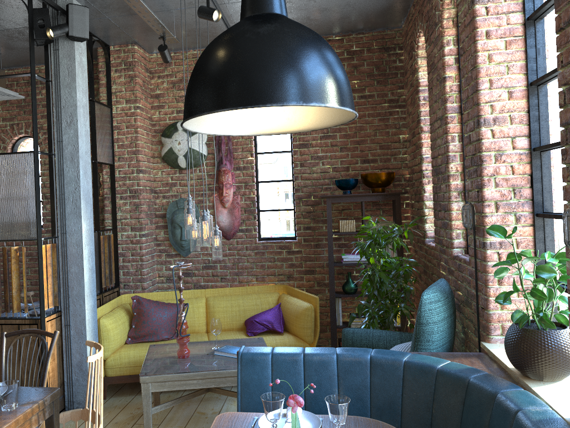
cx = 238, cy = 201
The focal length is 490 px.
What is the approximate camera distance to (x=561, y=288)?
2099 mm

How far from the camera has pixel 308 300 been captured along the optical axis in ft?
15.0

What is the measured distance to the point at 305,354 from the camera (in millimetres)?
2594

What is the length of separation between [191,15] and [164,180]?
178 centimetres

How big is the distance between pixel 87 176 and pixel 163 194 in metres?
1.42

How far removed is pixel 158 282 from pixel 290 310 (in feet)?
5.18

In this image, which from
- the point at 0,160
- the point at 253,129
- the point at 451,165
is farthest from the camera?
the point at 0,160

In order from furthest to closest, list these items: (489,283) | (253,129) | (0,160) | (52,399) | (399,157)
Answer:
(399,157) → (0,160) → (489,283) → (52,399) → (253,129)

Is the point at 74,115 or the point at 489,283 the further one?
the point at 74,115

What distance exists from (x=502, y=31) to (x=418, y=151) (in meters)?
1.78

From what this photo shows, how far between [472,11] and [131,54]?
11.2ft

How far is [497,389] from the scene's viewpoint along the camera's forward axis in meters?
2.00

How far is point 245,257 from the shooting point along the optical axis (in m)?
5.22

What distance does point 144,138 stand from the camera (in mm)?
5158

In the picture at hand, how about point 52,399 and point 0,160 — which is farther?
point 0,160

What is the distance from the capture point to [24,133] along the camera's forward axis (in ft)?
18.6

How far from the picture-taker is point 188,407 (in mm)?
3971

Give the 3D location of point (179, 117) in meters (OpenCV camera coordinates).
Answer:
(-0.64, -0.91, 5.33)

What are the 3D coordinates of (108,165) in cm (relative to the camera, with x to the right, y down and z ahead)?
(-135, -37, 511)

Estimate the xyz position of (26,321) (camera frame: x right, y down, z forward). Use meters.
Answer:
(-1.60, 0.91, 3.71)

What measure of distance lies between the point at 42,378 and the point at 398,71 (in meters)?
4.17

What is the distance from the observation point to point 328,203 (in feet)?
15.5

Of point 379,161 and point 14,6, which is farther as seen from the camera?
point 379,161
